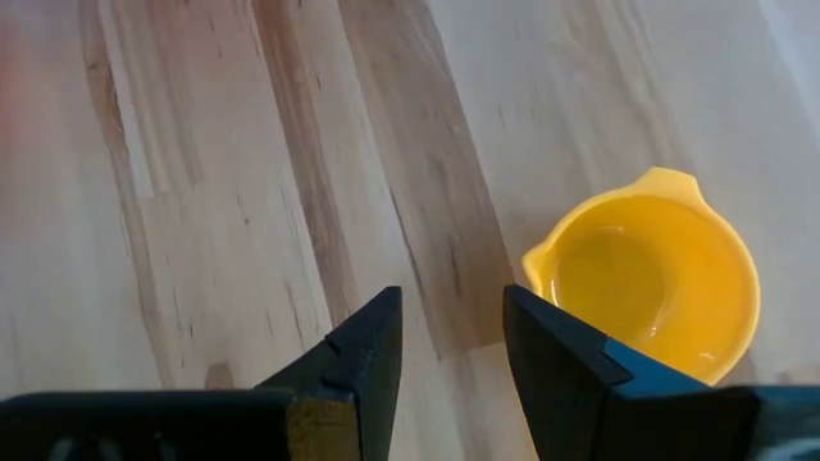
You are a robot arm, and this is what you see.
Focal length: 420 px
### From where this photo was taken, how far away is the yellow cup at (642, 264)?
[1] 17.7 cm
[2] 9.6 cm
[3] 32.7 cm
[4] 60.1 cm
[1]

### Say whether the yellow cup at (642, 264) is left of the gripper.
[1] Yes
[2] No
[2]

